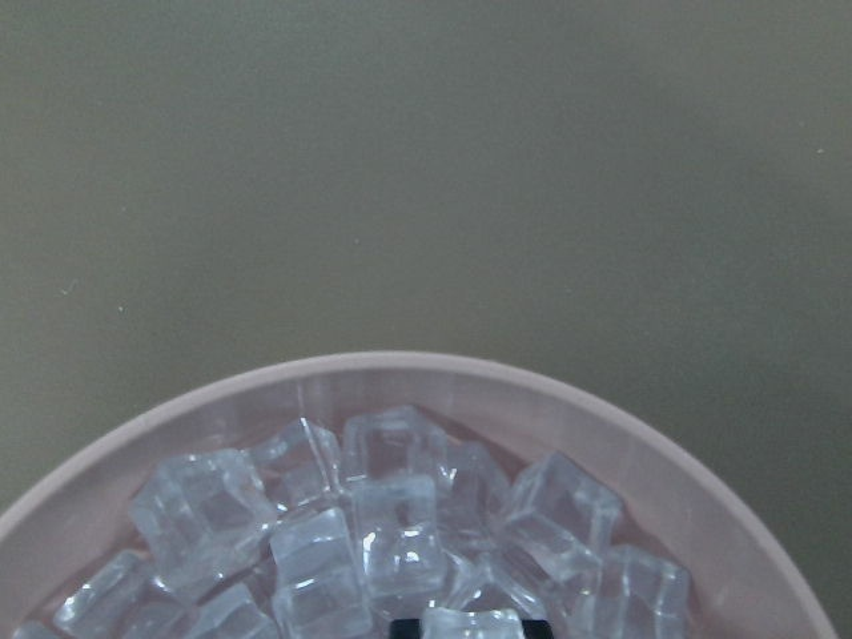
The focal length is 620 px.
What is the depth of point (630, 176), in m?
0.246
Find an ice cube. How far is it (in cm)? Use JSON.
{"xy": [563, 513], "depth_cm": 16.5}
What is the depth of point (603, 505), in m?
0.167
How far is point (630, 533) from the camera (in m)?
0.169
